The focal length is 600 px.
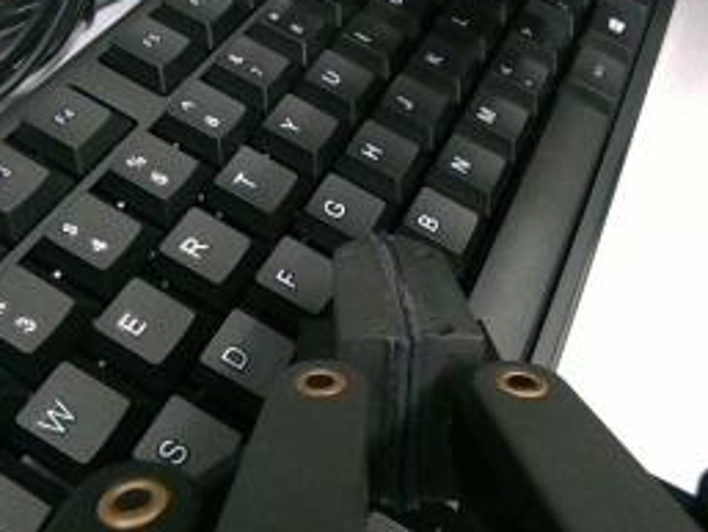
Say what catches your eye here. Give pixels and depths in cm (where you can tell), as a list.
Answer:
- loose cable [6, 42]
- keyboard [202, 249]: 11.6 cm

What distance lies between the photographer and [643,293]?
157mm

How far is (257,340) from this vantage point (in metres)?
0.110

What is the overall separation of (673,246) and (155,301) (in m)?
0.137

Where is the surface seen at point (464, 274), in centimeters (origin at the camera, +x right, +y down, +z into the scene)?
(2.4, 0.2, 13.3)

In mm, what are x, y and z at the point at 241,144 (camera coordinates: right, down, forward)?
(-26, -28, 134)

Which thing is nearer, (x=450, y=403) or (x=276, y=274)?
(x=450, y=403)

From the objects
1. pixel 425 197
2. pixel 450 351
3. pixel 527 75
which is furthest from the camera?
pixel 527 75

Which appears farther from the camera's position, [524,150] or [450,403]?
[524,150]

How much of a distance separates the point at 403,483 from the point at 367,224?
2.41 inches

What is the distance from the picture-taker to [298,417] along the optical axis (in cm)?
6.2

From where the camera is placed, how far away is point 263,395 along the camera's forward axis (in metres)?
0.105

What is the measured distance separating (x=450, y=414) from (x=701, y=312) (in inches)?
4.40

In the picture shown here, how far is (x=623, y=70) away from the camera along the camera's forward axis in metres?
0.172

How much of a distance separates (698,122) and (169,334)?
7.04 inches

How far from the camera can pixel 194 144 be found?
0.130 metres

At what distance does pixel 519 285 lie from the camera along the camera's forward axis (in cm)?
13.0

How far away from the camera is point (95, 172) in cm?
12.2
